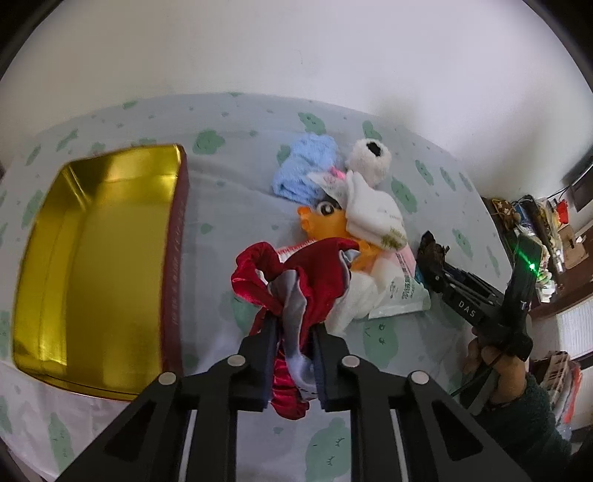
<question>How far into the scene is the spot at [487, 236], counting from the camera in cm?</question>
<answer>36.7 centimetres.</answer>
<question>How far from the camera would you say the spot at [219, 316] is in cm?</question>
<answer>18.4 centimetres.</answer>
<question>The spot at [245, 193] vs the spot at [299, 82], which is nearer the lens?</question>
<answer>The spot at [245, 193].</answer>
<question>Let me know the depth of the spot at [121, 176]. (in cm)</question>
<answer>20.7 centimetres.</answer>
<question>Compute the depth of the spot at [401, 101] in camera coordinates. (in cm)</question>
<answer>36.8 centimetres.</answer>
<question>What distance separates the spot at [321, 342] from the camera in cm?</question>
<answer>9.2 centimetres.</answer>
